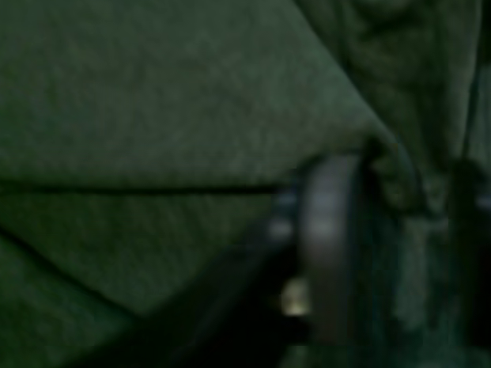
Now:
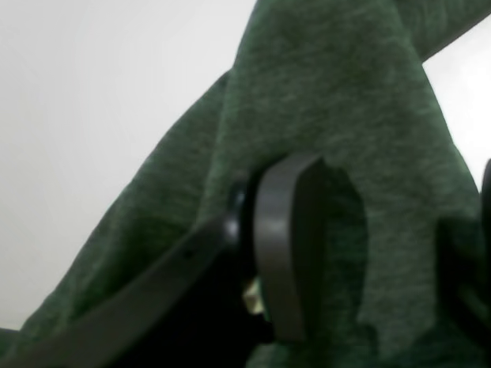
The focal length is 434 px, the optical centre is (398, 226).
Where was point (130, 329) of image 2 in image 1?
on the gripper
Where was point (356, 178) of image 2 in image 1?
moved
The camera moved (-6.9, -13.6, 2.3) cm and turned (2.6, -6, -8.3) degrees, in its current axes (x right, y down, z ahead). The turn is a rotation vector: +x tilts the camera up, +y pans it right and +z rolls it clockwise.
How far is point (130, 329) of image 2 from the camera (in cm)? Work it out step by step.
Match in image 1: it moves with the camera, so can't triangulate
Estimated depth ≈ 6.1 cm
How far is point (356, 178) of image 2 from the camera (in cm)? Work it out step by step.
Match in image 1: it moved, so can't triangulate
Estimated depth ≈ 10.7 cm
